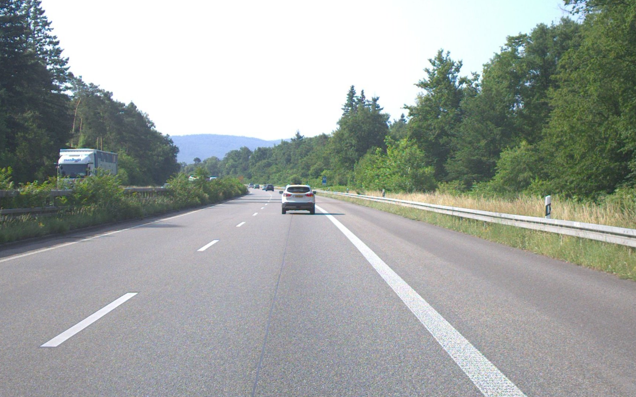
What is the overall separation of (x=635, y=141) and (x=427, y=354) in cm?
6004

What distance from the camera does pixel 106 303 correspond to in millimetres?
15966

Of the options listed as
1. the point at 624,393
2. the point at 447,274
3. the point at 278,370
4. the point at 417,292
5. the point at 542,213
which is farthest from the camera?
the point at 542,213

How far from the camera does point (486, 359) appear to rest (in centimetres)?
1101

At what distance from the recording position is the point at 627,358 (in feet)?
37.1

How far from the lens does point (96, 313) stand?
14523 mm

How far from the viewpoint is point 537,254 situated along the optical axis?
27227mm

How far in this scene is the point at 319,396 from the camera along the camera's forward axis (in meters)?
9.06

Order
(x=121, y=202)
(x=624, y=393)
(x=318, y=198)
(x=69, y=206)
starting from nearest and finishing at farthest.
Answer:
(x=624, y=393)
(x=69, y=206)
(x=121, y=202)
(x=318, y=198)

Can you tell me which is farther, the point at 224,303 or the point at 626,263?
the point at 626,263

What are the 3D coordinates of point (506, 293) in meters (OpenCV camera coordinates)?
(2.62, 1.31, 17.72)

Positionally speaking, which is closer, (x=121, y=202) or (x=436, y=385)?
(x=436, y=385)

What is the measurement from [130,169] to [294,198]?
13967mm

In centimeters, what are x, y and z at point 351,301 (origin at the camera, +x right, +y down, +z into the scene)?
(43, 131, 1629)

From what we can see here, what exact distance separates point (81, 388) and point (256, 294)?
788cm

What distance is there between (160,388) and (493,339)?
13.8 feet

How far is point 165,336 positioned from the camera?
1244 centimetres

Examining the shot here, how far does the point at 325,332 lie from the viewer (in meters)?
12.9

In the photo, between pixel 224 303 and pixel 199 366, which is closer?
pixel 199 366

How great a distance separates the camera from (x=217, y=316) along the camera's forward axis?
47.2 feet

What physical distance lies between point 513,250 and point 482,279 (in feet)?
28.4

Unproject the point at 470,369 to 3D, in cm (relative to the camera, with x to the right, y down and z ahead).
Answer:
(124, 138, 1036)

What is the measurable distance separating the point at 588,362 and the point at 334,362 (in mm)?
2149
